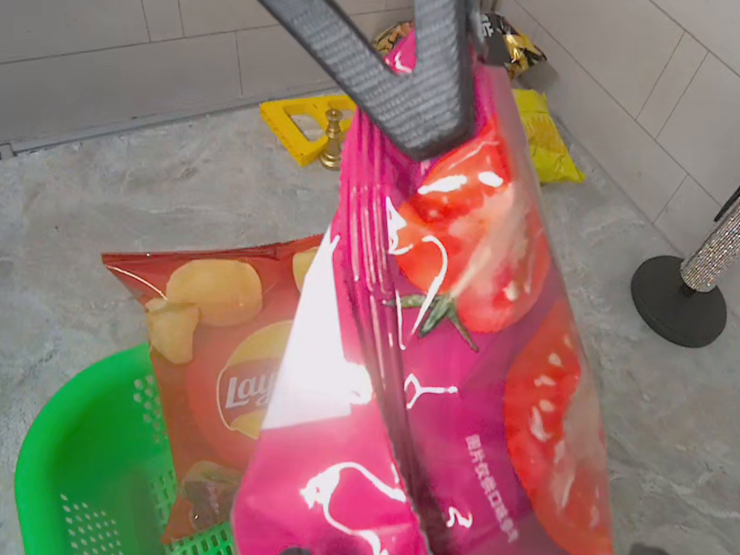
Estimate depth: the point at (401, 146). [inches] 4.6 inches.
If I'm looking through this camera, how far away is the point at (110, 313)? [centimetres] 55.9 centimetres.
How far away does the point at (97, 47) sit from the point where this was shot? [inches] 27.0 inches.
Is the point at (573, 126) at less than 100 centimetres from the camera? Yes.
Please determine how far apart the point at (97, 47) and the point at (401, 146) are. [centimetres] 68.2 centimetres.
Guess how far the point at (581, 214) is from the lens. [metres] 0.674 metres.
